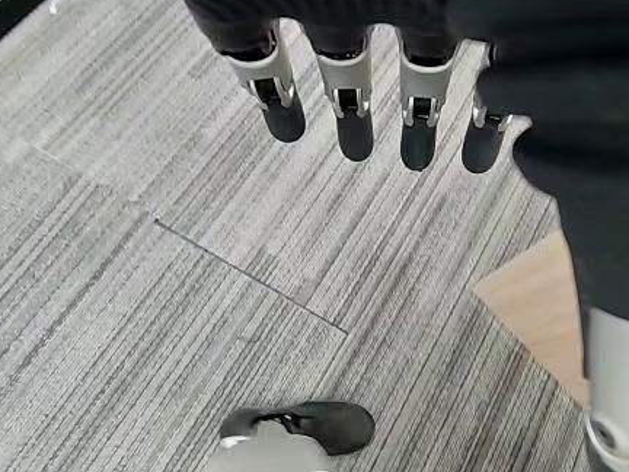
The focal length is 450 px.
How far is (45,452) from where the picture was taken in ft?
1.837

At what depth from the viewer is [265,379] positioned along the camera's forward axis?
592 mm

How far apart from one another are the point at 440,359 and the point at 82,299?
0.468 m

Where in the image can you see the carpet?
[82,261]

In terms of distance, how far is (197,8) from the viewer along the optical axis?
0.097 metres

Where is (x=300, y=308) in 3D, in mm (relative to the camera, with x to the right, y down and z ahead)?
(-18, 98, 625)

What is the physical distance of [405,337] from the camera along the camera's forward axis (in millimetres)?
612

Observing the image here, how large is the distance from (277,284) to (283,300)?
0.078 feet

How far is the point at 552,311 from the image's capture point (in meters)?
0.470

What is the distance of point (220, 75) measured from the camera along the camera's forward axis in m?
0.748

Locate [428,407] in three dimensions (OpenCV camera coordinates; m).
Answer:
(0.152, 0.228, 0.580)

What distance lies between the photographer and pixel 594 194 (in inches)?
2.24

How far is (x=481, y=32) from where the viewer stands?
0.208 ft

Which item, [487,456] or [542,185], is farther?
[487,456]

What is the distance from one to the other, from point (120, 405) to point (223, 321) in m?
0.151

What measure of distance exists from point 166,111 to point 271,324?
0.349m

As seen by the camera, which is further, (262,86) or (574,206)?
(262,86)

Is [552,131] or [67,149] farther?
[67,149]
